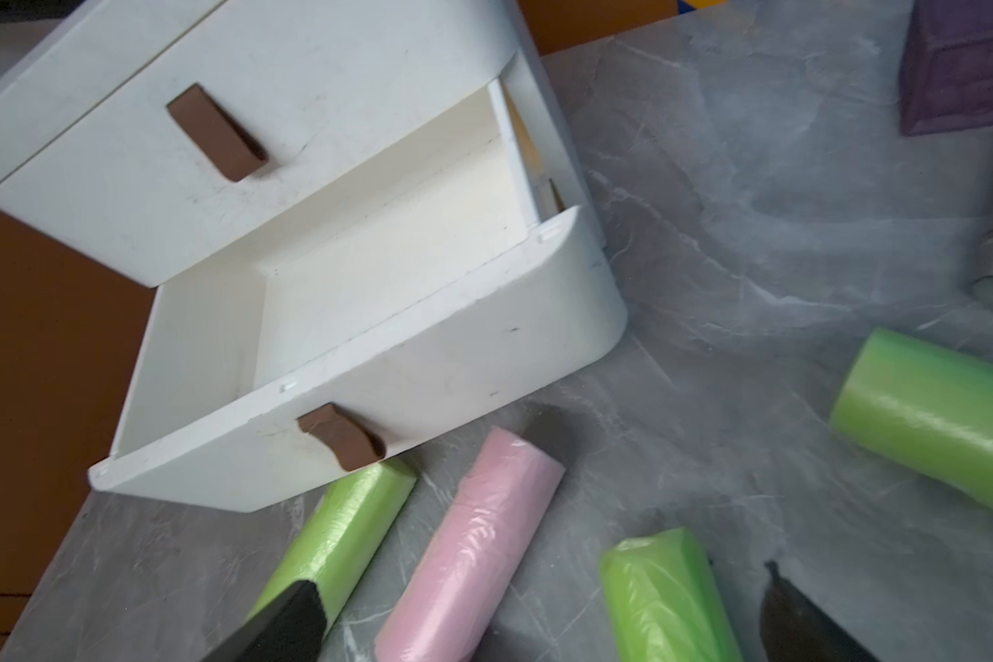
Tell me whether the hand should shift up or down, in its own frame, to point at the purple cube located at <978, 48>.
up

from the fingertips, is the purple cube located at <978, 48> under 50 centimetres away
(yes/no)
yes

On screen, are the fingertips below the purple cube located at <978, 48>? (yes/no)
yes

